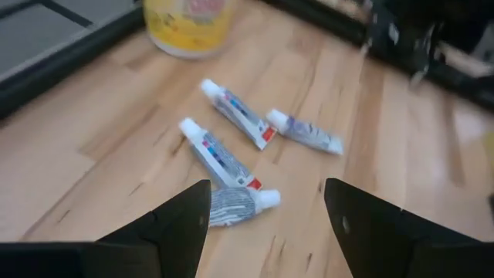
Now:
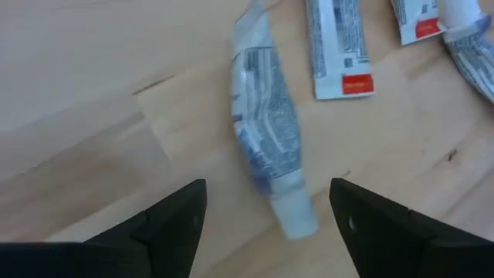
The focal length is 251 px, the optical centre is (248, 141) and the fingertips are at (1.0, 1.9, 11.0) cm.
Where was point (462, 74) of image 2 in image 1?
[299, 142]
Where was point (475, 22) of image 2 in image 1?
[286, 122]
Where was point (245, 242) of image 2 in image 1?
out of view
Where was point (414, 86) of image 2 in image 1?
[281, 165]
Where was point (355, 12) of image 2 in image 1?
[228, 155]
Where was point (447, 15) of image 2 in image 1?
[273, 123]
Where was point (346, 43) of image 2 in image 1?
[234, 173]
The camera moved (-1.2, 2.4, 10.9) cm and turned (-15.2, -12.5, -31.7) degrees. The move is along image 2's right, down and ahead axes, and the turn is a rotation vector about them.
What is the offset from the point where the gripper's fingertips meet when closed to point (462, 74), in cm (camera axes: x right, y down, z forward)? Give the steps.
In image 1: (299, 142)
Lens distortion: small
Without the rotation = (299, 142) rotated by (15.2, 12.5, 31.7) degrees = (369, 120)
Parallax in x = 369 - 462 = -93 px
Pixels from centre = 369 - 248 = 121 px
Depth = (focal length * move right - pixels from centre * move ahead) / parallax = (251 * (-1.2) - 121 * 10.9) / (-93) = (-301.2 - 1318.9) / (-93) = -1620.1 / (-93) = 17.4 cm
Right of the camera: about 15.1 cm
Down from the camera: about -4.7 cm
Offset = (right, down, depth) - fingertips = (15.1, -4.7, 17.4) - (1.0, 1.9, 11.0) = (14.1, -6.6, 6.4) cm
If I closed now, would that point be between the fingertips? no
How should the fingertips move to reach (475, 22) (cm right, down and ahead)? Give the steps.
In image 1: (286, 122)
Lens distortion: small
Without the rotation = (286, 122) rotated by (15.2, 12.5, 31.7) degrees = (370, 94)
Parallax in x = 370 - 475 = -105 px
Pixels from centre = 370 - 248 = 122 px
Depth = (focal length * move right - pixels from centre * move ahead) / parallax = (251 * (-1.2) - 122 * 10.9) / (-105) = (-301.2 - 1329.8) / (-105) = -1631 / (-105) = 15.5 cm
Right of the camera: about 14.2 cm
Down from the camera: about -7.4 cm
Offset = (right, down, depth) - fingertips = (14.2, -7.4, 15.5) - (1.0, 1.9, 11.0) = (13.2, -9.3, 4.5) cm
If I closed now, would that point be between the fingertips? no
